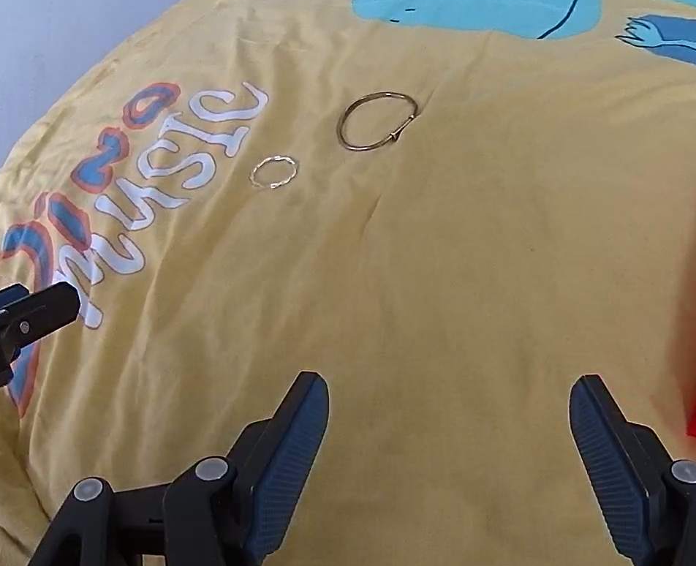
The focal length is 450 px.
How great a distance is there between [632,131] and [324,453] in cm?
29.9

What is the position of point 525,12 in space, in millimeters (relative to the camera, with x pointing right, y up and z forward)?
(179, 299, 402)

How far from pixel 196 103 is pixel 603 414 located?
476 mm

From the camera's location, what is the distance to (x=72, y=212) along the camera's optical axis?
0.390 m

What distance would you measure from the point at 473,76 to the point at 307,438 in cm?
34.4

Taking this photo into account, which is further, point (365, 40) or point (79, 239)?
point (365, 40)

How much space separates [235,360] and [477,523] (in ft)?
0.514

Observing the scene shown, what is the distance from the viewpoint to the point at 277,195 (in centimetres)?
33.0

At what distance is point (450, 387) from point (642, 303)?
11.5 centimetres

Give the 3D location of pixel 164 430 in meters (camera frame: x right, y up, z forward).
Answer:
(-0.111, -0.084, 0.240)

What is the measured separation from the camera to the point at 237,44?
50.3cm

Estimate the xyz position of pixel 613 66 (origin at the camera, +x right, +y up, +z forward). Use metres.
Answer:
(0.226, 0.194, 0.314)

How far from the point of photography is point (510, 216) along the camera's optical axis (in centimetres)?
26.3

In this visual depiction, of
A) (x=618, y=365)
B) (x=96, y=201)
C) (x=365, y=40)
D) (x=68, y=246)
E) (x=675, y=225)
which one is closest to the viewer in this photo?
(x=618, y=365)

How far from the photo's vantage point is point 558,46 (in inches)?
13.73

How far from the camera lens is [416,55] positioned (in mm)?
390

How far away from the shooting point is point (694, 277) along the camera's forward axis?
20.1 centimetres

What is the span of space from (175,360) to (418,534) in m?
0.174

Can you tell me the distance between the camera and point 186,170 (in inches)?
14.88

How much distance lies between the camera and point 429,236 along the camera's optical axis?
27.1 cm

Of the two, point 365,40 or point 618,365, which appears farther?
point 365,40

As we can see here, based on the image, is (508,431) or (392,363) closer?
(508,431)

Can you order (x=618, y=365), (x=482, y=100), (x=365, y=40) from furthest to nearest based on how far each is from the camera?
1. (x=365, y=40)
2. (x=482, y=100)
3. (x=618, y=365)
